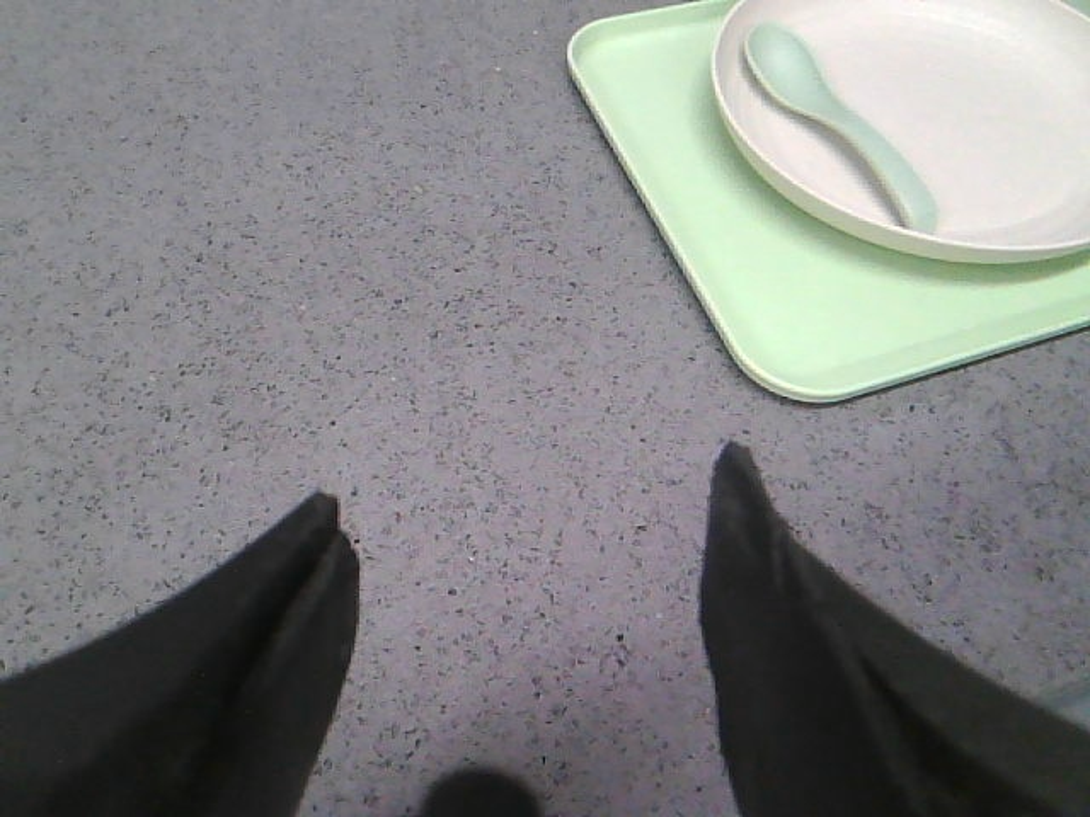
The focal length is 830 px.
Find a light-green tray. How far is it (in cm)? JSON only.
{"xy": [826, 315], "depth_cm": 36.5}
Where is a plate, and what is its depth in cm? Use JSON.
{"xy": [975, 85], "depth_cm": 45.6}
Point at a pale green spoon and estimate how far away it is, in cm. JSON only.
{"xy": [780, 60], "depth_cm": 43.5}
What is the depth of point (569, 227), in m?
0.394
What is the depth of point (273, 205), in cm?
39.8
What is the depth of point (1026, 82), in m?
0.460
